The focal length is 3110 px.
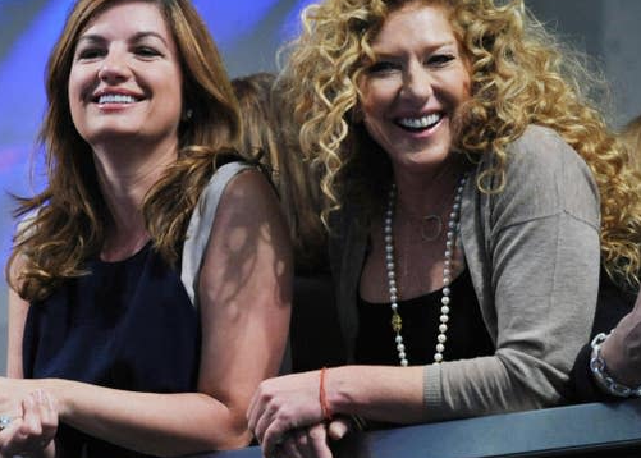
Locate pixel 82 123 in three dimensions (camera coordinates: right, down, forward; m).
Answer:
(-0.42, -0.19, 5.54)

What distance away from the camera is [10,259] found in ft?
18.9

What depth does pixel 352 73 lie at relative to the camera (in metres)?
5.13

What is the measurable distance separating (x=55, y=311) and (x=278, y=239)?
51cm

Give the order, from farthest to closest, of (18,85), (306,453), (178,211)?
(18,85)
(178,211)
(306,453)

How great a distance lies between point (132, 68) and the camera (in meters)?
5.46

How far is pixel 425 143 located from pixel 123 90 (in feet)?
2.10

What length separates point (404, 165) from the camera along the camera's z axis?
202 inches

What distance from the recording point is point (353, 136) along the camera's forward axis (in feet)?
17.6

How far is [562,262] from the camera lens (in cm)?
461

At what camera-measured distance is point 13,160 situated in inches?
419

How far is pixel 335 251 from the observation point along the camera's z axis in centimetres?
539

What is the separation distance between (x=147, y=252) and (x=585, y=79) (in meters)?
0.87

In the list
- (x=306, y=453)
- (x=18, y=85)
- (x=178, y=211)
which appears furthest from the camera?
(x=18, y=85)

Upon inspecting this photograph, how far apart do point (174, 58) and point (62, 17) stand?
505 cm

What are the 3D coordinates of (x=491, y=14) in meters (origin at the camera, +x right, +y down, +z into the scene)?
(0.29, -0.36, 5.19)

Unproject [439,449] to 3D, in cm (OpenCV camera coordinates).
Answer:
(16, 30, 426)

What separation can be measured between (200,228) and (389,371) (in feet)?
2.40

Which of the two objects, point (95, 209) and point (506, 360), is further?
point (95, 209)

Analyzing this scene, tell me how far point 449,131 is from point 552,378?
2.17 ft

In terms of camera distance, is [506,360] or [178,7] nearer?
[506,360]

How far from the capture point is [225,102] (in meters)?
5.56
